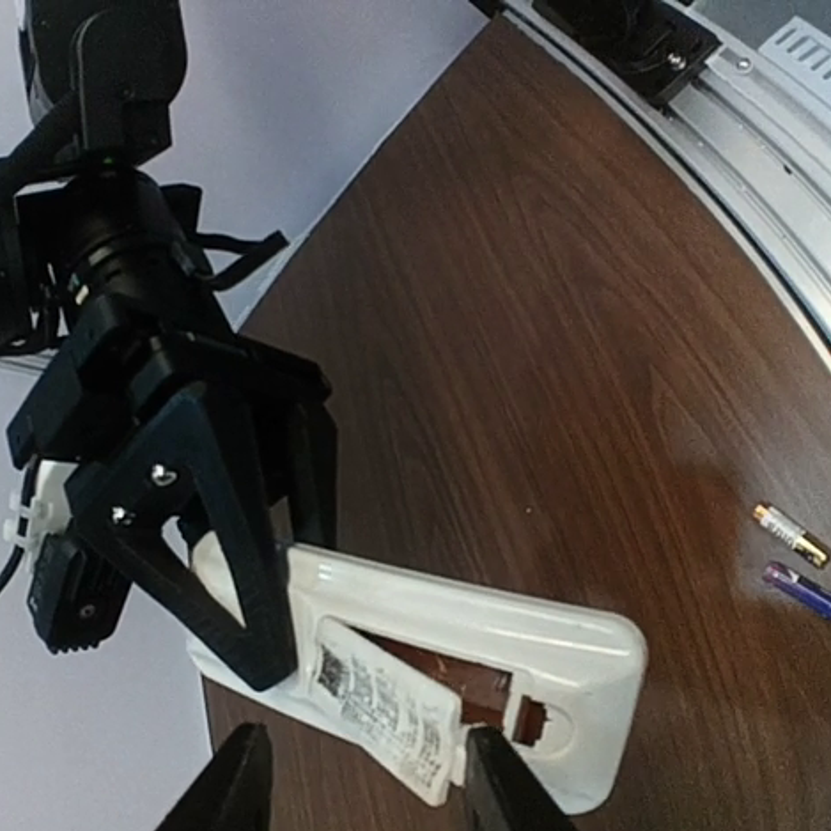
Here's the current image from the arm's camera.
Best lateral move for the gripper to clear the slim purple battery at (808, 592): left.
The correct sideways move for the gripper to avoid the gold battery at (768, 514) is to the left.
